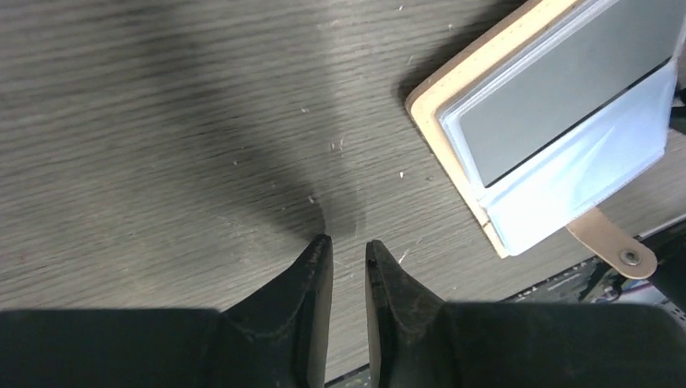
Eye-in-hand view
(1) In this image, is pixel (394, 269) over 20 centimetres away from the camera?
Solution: nope
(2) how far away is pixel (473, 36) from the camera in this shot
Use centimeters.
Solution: Its depth is about 11.3 centimetres.
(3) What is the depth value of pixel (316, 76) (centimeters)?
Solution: The depth is 10.1 centimetres.
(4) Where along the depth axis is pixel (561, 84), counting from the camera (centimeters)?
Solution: Estimated at 12.9 centimetres.
